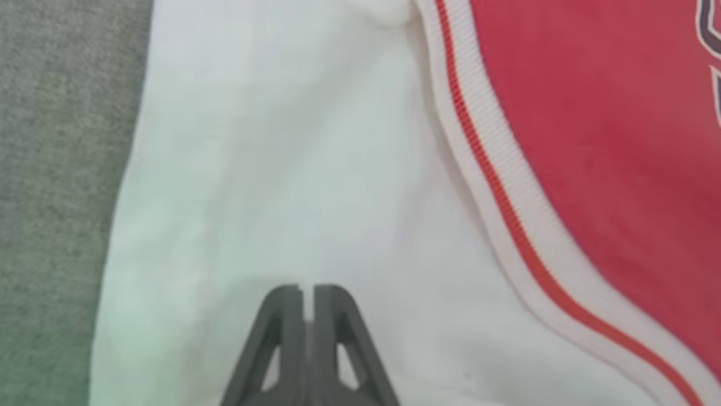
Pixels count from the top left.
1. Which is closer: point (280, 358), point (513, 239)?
point (280, 358)
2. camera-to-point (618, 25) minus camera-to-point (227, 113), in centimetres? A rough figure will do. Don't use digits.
five centimetres
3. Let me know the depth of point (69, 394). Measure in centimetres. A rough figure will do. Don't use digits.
ten centimetres
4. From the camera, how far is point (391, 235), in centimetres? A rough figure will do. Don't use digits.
twelve centimetres
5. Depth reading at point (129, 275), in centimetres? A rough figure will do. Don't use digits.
ten centimetres
